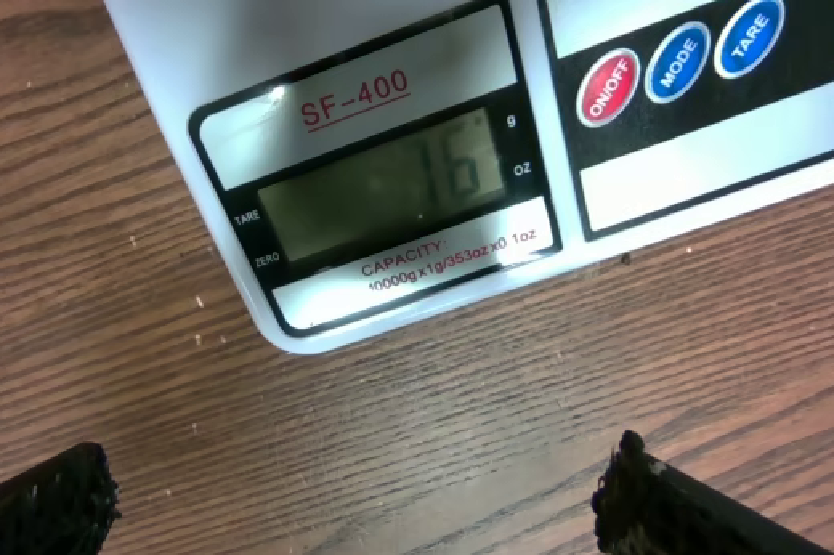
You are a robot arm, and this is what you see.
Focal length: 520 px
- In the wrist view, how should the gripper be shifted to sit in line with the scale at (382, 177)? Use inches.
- right 0.2 inches and up 1.8 inches
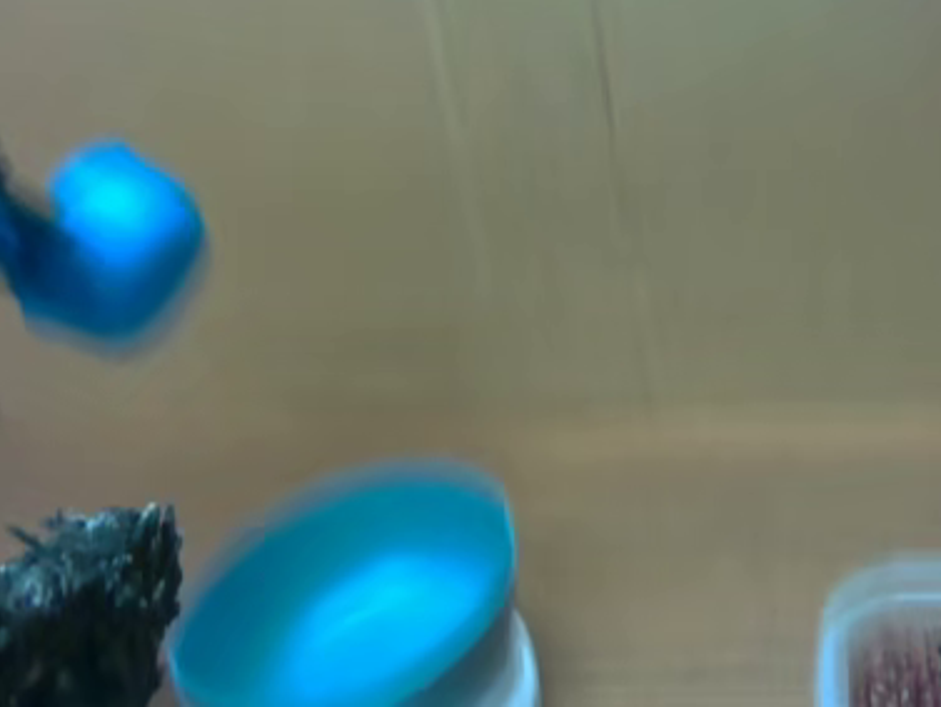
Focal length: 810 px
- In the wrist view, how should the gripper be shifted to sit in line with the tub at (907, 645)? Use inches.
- right 5.9 inches and down 9.7 inches
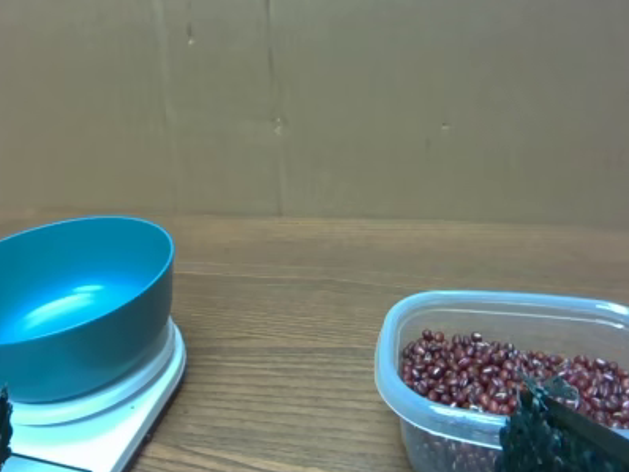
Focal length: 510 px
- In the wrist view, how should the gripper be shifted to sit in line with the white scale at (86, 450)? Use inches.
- left 4.2 inches and down 7.0 inches
